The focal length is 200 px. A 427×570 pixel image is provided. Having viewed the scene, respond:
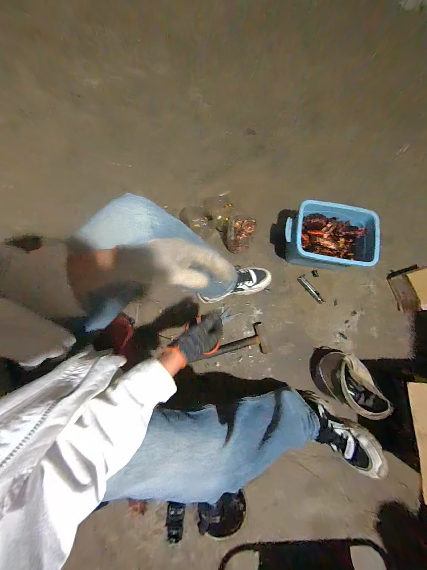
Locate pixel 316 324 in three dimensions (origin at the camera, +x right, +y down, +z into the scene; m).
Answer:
(0.381, 0.144, 0.753)

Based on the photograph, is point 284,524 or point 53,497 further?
point 284,524

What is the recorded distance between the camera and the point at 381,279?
0.79 meters

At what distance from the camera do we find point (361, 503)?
634 millimetres

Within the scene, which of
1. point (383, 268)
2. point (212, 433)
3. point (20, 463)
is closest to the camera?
point (20, 463)

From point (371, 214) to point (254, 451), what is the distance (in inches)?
29.12

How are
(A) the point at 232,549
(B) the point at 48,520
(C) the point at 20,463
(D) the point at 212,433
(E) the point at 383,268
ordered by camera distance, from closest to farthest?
(C) the point at 20,463, (B) the point at 48,520, (D) the point at 212,433, (A) the point at 232,549, (E) the point at 383,268

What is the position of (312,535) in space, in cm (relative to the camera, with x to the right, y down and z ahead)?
(29.1, 73.8, 60.2)

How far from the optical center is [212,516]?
1.797 ft

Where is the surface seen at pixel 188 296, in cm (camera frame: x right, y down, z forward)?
(-9.2, 4.3, 75.0)

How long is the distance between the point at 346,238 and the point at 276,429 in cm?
63.0

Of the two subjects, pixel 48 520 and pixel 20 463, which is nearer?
pixel 20 463

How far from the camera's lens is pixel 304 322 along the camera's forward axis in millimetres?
753

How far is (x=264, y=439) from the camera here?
1.496 ft

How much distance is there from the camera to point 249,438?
0.44 metres

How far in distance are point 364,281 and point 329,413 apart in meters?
0.49

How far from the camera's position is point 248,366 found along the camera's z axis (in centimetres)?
72.2

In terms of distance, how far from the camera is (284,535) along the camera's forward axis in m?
0.60

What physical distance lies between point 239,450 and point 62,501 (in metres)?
0.28

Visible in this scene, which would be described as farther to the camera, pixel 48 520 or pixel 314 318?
pixel 314 318

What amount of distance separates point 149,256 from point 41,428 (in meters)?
0.21

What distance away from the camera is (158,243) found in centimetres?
27.3

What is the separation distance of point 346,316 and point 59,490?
0.86 meters
